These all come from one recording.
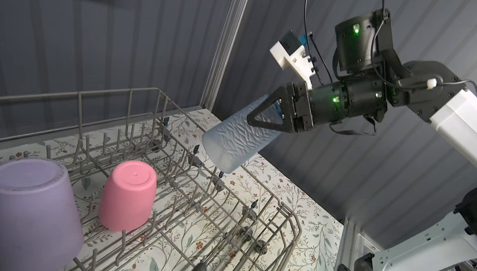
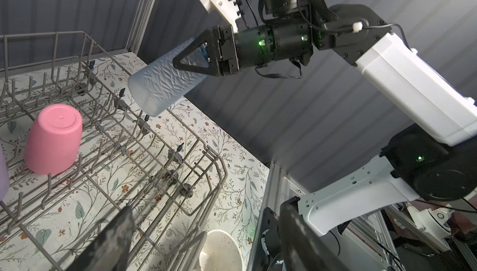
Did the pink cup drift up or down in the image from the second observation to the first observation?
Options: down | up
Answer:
down
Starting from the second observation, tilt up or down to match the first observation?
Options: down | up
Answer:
up
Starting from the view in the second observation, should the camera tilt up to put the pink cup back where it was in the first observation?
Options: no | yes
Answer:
yes
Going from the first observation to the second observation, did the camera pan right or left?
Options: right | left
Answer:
right
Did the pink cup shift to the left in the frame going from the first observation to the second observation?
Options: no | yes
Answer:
yes
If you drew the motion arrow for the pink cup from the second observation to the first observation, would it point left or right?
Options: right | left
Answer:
right
